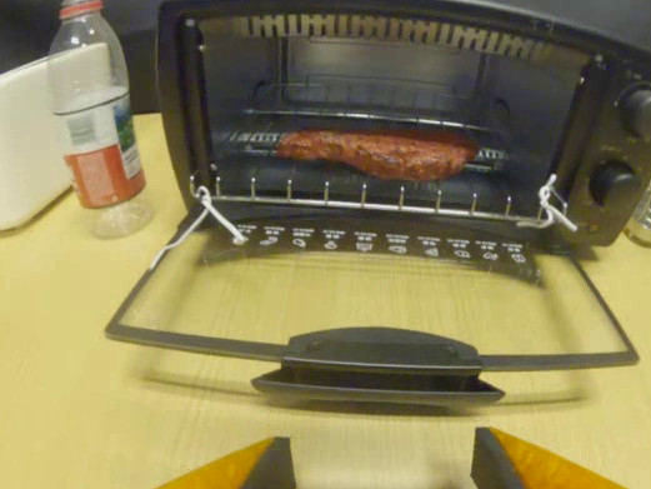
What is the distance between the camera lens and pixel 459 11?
0.181 metres

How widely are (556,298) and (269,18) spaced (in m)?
0.286

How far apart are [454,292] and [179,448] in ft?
0.666

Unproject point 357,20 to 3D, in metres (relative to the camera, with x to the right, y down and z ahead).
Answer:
(0.015, -0.151, 0.203)

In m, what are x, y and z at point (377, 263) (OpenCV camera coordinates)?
(0.038, 0.015, 0.287)

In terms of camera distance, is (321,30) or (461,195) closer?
(321,30)

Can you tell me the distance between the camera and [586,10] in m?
0.409

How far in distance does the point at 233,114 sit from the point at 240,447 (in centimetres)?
27.9

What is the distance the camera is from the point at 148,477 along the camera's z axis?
5.97 inches

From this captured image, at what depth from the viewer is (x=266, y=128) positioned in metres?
0.383

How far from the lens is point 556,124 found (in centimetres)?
23.7

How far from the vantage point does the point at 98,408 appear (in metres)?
0.184

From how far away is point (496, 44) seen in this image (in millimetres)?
203

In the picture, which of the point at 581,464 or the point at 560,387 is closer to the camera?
the point at 581,464

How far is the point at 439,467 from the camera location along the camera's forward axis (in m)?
0.157

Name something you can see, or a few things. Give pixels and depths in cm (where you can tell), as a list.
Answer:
- clear bottle [96, 123]
- white toaster [1, 141]
- door handle [376, 359]: 16.1 cm
- black electric oven [432, 48]

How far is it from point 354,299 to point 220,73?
0.212m
